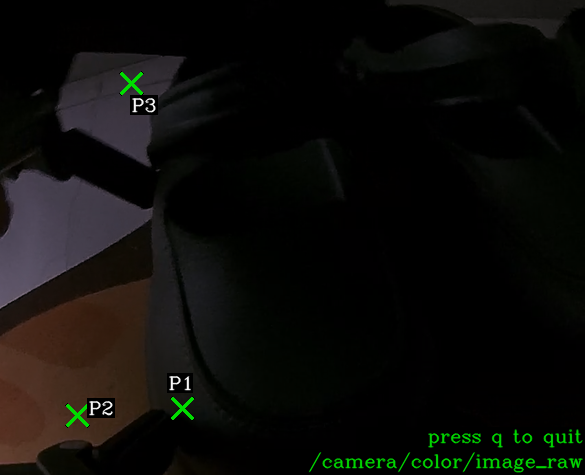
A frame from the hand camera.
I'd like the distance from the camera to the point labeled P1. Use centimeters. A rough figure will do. It's roughly 12 cm from the lens.
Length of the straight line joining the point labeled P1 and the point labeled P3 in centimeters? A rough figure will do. About 23 cm apart.
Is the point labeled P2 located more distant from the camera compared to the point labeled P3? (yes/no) No
